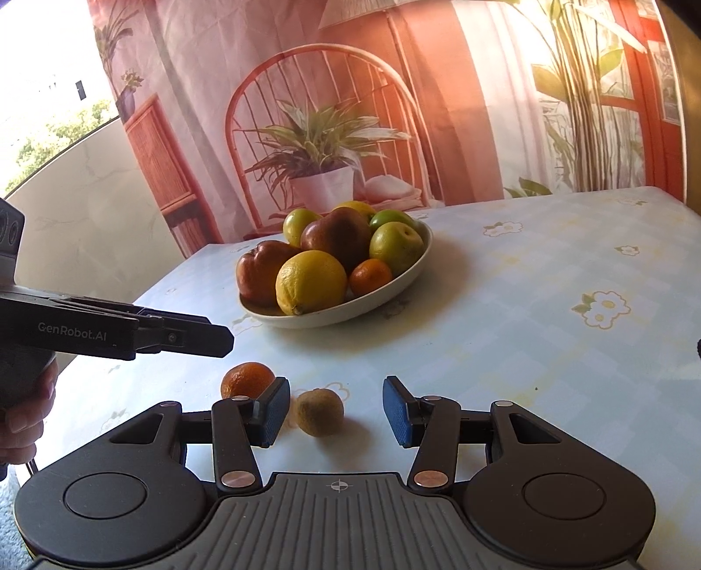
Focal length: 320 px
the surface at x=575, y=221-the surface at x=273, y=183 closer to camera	surface at x=575, y=221
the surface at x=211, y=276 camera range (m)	0.490
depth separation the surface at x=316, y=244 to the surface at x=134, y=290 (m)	0.712
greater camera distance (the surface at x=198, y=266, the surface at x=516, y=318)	surface at x=198, y=266
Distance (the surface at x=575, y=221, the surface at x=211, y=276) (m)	0.500
